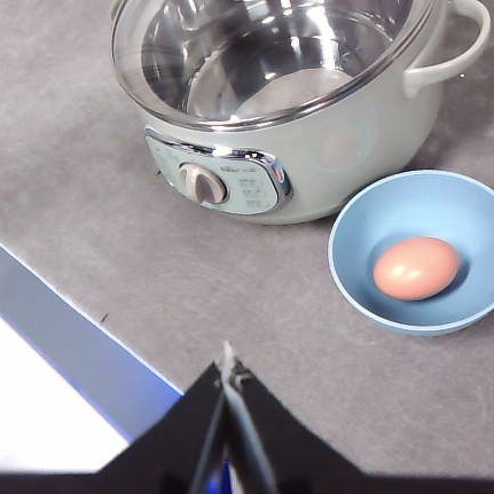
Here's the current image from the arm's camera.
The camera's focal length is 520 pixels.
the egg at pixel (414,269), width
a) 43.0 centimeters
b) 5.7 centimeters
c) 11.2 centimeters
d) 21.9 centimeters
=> b)
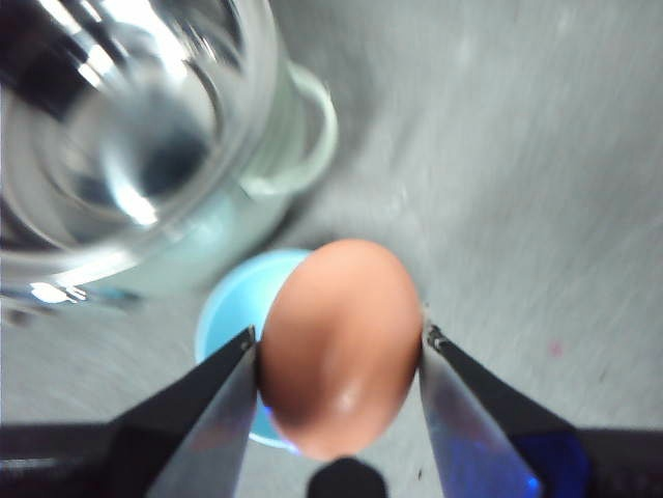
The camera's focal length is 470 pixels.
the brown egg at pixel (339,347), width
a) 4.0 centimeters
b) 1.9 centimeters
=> a)
